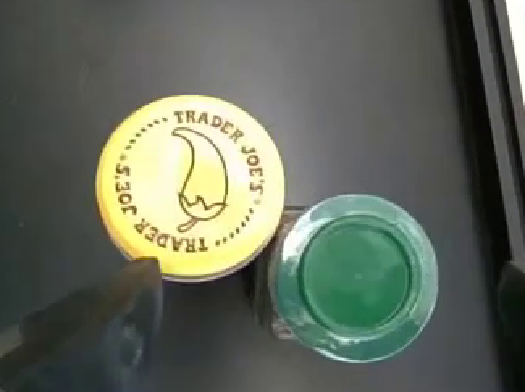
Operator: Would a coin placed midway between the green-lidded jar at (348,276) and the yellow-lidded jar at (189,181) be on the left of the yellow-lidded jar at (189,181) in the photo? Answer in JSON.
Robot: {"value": "no"}
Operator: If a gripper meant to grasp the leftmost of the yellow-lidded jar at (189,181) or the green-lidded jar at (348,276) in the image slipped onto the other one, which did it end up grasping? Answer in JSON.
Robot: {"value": "the green-lidded jar"}
